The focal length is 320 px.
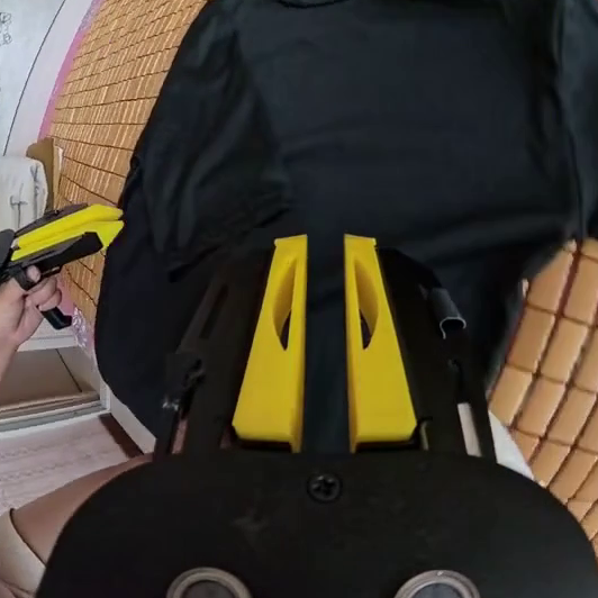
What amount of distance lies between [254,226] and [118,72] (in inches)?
18.80

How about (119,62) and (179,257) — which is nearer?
(179,257)

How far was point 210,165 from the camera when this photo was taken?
0.273 m

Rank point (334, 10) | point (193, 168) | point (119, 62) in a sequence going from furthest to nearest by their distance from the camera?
1. point (119, 62)
2. point (193, 168)
3. point (334, 10)

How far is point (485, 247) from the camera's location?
0.167 metres

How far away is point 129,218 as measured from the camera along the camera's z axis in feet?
1.136

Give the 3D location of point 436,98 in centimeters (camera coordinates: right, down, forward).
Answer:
(9.3, -13.3, 17.2)

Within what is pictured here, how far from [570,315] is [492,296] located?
0.169ft

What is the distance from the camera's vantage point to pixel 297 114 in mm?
227

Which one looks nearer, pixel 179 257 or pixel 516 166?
pixel 516 166

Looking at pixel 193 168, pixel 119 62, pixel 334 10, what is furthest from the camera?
pixel 119 62

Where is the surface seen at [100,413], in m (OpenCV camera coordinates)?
(-1.109, 0.679, 1.566)

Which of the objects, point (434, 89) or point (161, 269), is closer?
point (434, 89)

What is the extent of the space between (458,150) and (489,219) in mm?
50

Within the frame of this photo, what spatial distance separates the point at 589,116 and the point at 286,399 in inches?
8.93

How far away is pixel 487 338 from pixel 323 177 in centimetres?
15.7

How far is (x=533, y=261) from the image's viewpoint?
0.152 metres

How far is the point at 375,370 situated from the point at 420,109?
0.190 m

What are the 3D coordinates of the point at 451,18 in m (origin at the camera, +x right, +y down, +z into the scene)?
(0.111, -0.200, 0.152)

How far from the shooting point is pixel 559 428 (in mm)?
150

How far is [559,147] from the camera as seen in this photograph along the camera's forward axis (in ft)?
0.440

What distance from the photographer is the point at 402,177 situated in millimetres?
190

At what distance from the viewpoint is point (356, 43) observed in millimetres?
197
